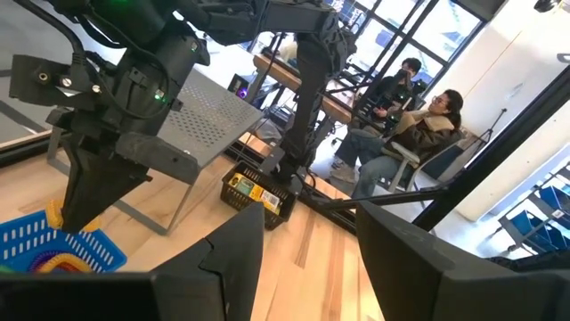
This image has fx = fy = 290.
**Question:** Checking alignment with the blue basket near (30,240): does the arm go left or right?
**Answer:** Left

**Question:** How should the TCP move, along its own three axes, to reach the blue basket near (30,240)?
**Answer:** Left 0.316 m, down 0.147 m, forward 0.191 m

